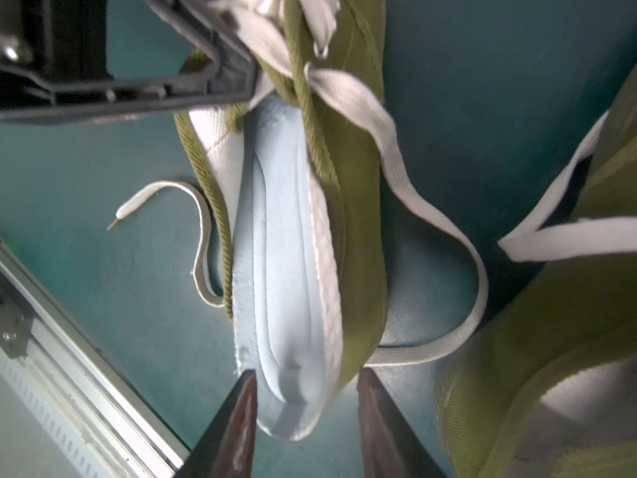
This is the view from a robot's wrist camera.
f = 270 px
Give me the depth of pixel (198,251). Roughly is fine. Don't use digits. Answer: Twenty-one centimetres.
Give me the depth of pixel (367,408). Roughly is fine. Don't use digits. Answer: Eight centimetres.
Give me the depth of pixel (450,98). Roughly is fine. Don't use digits. Answer: Sixteen centimetres.
Give me the depth of pixel (200,94). Roughly is fine. Don't use digits. Answer: Nine centimetres.
Give me the depth of pixel (229,441). Roughly is fine. Don't use digits. Answer: Six centimetres.
Give me the depth of pixel (196,250). Roughly is fine. Don't use digits. Answer: Twenty-two centimetres.
